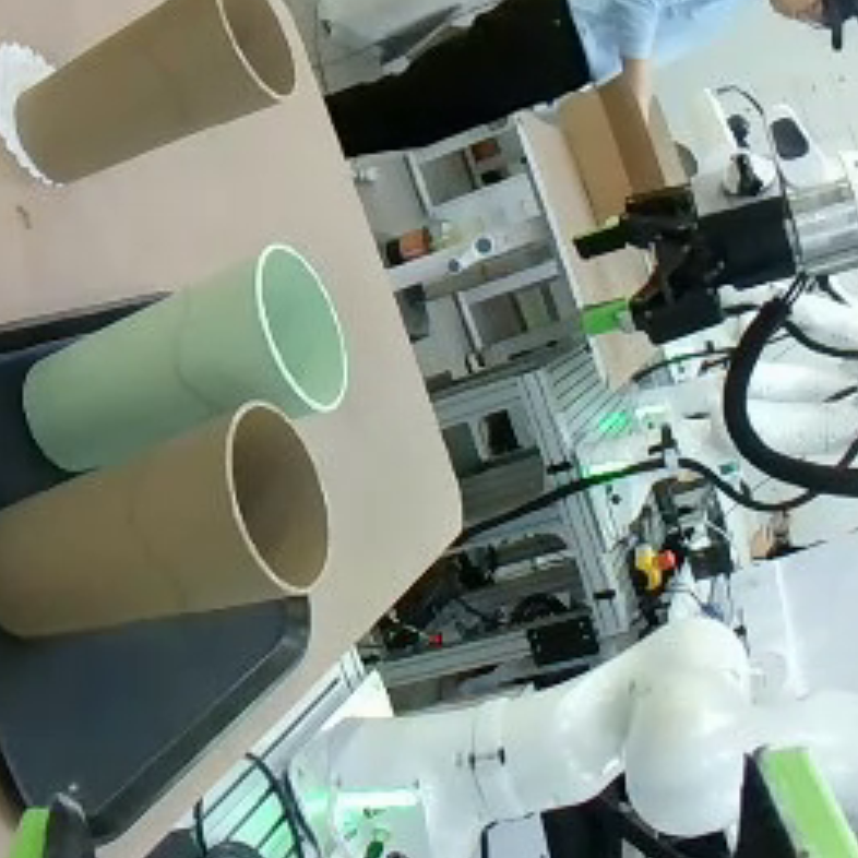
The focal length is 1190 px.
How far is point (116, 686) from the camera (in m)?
0.631
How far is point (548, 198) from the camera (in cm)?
242.1
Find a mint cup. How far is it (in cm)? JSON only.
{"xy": [253, 332], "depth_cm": 55.3}
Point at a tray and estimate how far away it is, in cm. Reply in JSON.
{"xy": [99, 718], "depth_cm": 61.3}
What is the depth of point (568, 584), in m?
2.815
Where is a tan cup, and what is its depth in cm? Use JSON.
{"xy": [201, 522], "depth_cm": 48.8}
